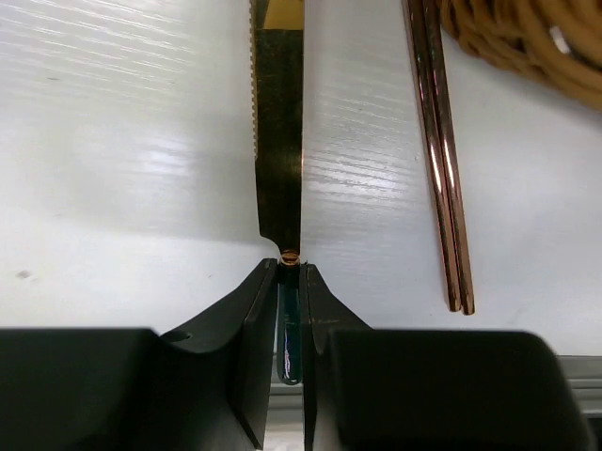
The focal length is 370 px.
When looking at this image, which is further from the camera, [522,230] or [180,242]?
[522,230]

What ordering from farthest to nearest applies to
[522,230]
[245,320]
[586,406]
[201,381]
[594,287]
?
[586,406] > [594,287] > [522,230] > [245,320] > [201,381]

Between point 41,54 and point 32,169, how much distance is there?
0.130 feet

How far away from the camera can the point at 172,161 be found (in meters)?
0.13

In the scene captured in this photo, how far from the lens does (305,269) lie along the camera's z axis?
131 mm

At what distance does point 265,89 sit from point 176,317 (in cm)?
11.8

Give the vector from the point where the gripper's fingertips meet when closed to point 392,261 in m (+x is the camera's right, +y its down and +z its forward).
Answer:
(0.050, -0.001, 0.026)

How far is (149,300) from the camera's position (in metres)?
0.17

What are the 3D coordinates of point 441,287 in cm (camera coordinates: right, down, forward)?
(7.3, 3.1, 19.1)

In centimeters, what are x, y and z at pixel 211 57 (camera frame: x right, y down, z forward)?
(-2.8, -5.4, 11.5)

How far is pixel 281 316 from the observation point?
141 millimetres

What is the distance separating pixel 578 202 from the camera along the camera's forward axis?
17.1 cm

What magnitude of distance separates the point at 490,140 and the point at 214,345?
0.439ft

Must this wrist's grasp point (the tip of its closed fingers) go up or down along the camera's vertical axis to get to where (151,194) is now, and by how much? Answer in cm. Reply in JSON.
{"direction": "up", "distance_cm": 3.0}

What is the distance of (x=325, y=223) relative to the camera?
0.515ft

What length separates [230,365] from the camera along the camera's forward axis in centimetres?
6.2

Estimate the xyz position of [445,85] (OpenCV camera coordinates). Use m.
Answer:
(0.051, -0.050, 0.129)

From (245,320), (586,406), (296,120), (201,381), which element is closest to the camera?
(201,381)

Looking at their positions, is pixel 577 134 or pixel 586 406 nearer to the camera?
pixel 577 134

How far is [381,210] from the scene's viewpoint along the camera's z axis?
0.16m

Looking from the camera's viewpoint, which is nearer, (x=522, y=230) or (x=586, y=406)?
(x=522, y=230)

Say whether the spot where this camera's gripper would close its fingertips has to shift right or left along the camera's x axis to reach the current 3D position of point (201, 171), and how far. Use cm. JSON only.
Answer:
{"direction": "left", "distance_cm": 3.1}

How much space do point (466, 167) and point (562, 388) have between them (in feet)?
0.44

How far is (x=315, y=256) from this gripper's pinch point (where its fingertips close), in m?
0.02

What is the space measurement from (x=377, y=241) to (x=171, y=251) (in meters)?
0.09

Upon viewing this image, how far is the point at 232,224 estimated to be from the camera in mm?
151

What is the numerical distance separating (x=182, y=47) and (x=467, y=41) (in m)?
0.09
